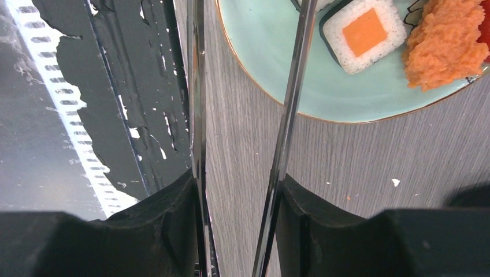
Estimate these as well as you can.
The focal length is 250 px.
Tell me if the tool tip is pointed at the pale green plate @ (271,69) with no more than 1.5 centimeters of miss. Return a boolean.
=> False
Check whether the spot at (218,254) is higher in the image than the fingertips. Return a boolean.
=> False
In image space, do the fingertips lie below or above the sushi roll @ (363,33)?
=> Below
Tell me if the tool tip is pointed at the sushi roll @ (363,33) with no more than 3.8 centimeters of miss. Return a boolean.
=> False
